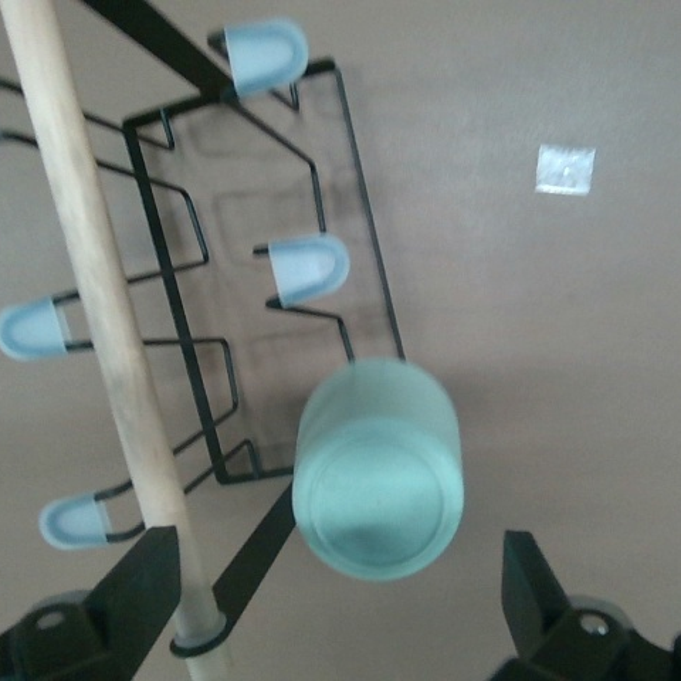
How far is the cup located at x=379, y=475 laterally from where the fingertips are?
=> 0.4 in to the right
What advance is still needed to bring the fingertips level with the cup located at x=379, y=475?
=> 0.5 in
